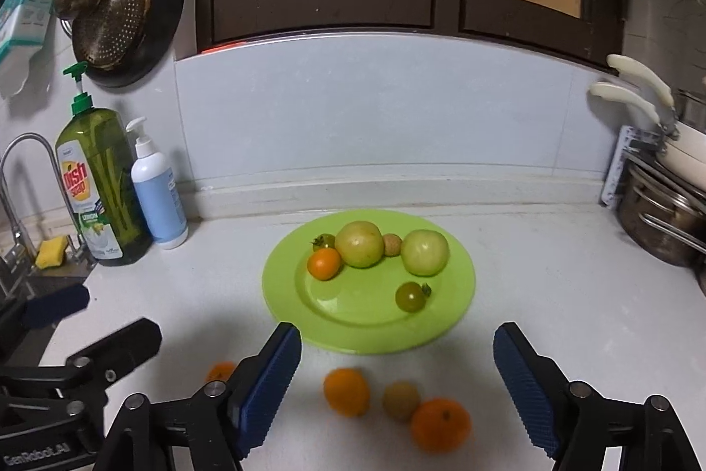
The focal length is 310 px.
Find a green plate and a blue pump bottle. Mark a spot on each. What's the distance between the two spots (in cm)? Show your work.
Green plate: at (353, 312), depth ≈ 28.5 cm
Blue pump bottle: at (160, 202), depth ≈ 31.4 cm
Difference in the image plane ≈ 29.2 cm
Depth difference = 31.4 - 28.5 = 2.9 cm
Straight-line distance = √(difference in the image plane² + depth difference²) = √(29.2² + 2.9²) = 29.3 cm
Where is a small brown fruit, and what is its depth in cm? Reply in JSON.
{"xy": [401, 400], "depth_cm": 19.6}
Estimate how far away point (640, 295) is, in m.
0.31
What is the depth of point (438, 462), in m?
0.17
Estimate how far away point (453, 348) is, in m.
0.26
